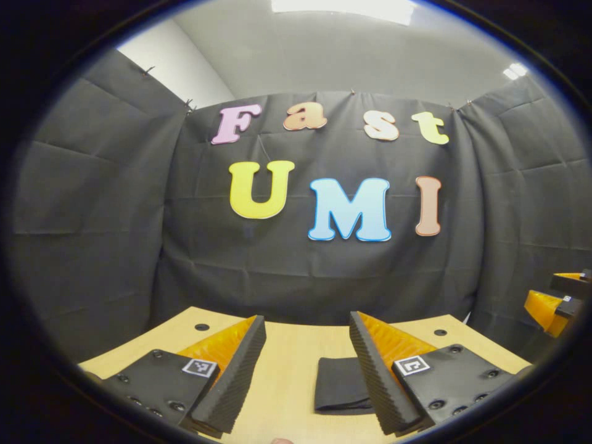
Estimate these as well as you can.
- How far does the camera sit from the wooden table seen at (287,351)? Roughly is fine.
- 54 cm or so.
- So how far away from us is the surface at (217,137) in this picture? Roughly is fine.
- 120 cm.
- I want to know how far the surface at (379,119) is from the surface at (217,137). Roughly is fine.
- Best guess: 112 cm.
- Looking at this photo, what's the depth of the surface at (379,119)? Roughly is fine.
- Approximately 105 cm.
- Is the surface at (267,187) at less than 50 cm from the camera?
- no
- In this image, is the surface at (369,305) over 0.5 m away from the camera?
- yes
